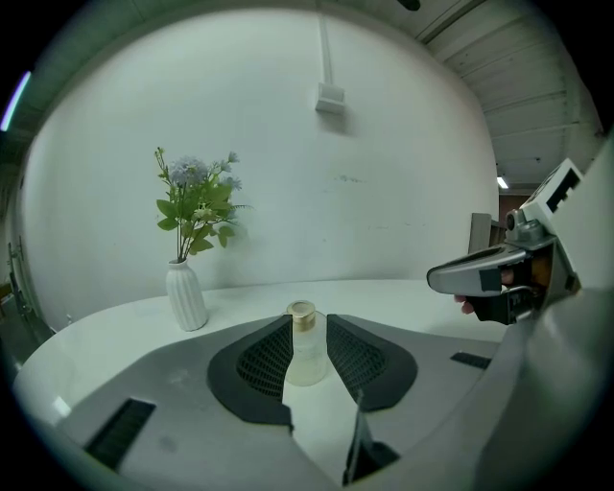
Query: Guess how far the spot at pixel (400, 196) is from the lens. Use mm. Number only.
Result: 456
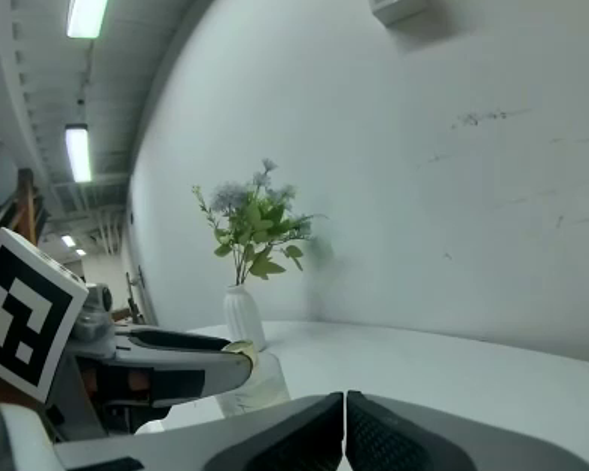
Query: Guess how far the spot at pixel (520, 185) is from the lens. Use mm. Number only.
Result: 196
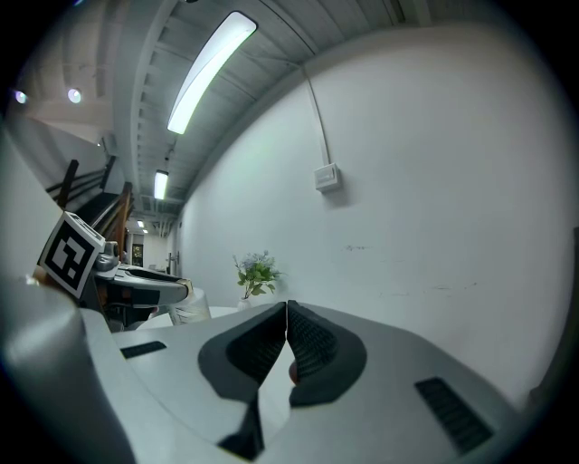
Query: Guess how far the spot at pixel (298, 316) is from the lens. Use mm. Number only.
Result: 92
